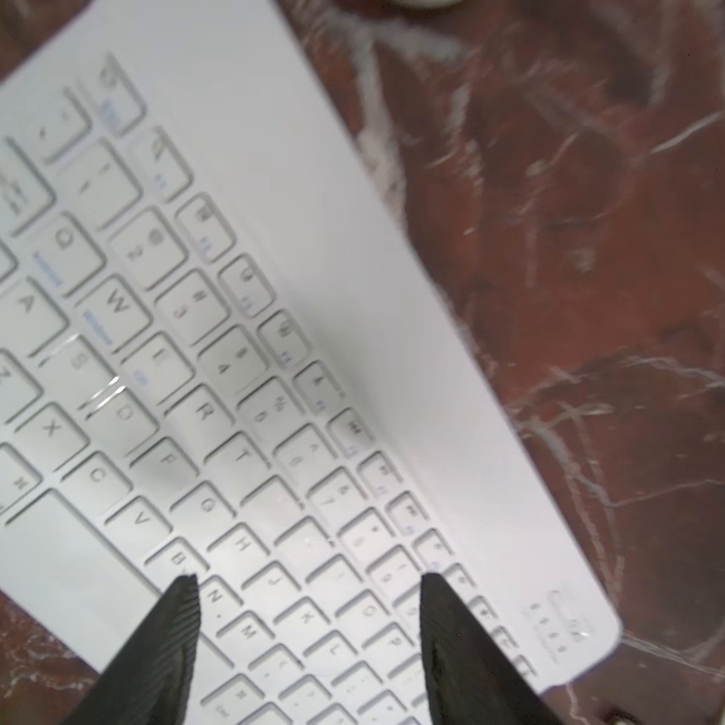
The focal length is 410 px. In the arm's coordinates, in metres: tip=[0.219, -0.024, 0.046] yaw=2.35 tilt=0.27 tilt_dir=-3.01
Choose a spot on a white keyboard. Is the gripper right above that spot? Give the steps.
White keyboard: pixel (167, 351)
Spot straight below the gripper: (290, 512)
Offset right in the image ≈ -0.032 m
Offset up in the image ≈ 0.049 m
Image right, in the arm's axes = (cos(yaw), sin(yaw)) = (cos(2.35), sin(2.35)) = (-0.703, 0.711)
Image up, in the arm's axes = (-sin(yaw), cos(yaw)) = (-0.711, -0.703)
Move = offset right × image right + offset up × image up = -0.032 × (-0.703, 0.711) + 0.049 × (-0.711, -0.703) = (-0.012, -0.057) m
Goal = tip + move = (0.219, -0.024) + (-0.012, -0.057) = (0.207, -0.081) m
Distance to move = √((-0.012)² + (-0.057)²) = 0.058 m
Lined up (within 0.02 m)? 0.058 ≥ 0.02, so no
